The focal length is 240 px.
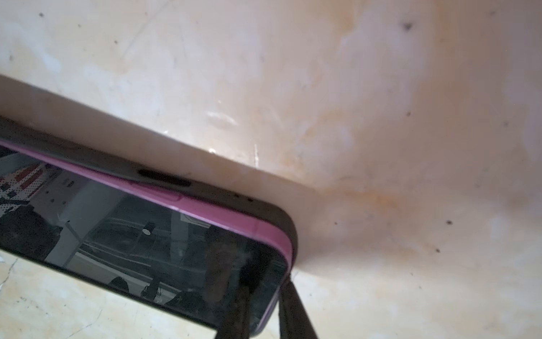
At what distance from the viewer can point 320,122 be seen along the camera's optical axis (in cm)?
7.5

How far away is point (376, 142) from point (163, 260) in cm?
9.1

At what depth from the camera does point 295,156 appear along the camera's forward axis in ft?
0.27

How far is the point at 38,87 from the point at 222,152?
6.9 centimetres

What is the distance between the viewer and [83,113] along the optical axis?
0.278 ft

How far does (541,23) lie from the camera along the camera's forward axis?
5.7 cm

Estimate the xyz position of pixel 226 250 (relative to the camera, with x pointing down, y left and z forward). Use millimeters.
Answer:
(28, 16, 89)

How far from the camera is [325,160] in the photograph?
8.0cm

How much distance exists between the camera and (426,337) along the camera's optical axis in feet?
0.37

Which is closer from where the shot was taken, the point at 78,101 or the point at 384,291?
the point at 78,101

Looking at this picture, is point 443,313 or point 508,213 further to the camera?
point 443,313

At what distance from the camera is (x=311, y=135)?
7.7cm

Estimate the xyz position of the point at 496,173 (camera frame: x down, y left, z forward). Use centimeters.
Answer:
(0.1, -6.8, 7.5)

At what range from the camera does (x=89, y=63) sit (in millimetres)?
76

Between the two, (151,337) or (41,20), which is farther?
(151,337)

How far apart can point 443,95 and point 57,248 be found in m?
0.16

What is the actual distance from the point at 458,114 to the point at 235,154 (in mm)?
67
